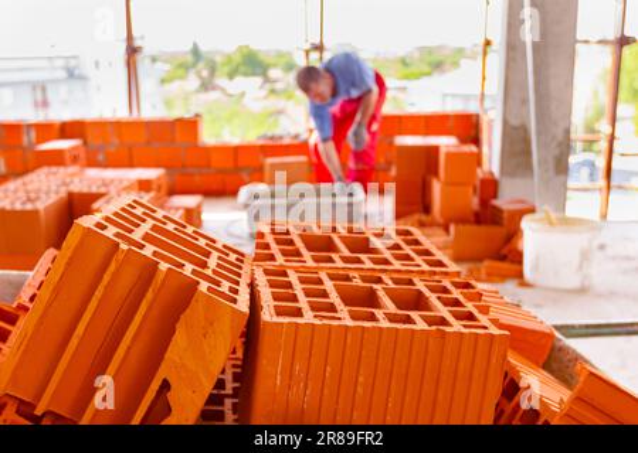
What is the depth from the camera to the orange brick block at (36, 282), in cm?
377.5
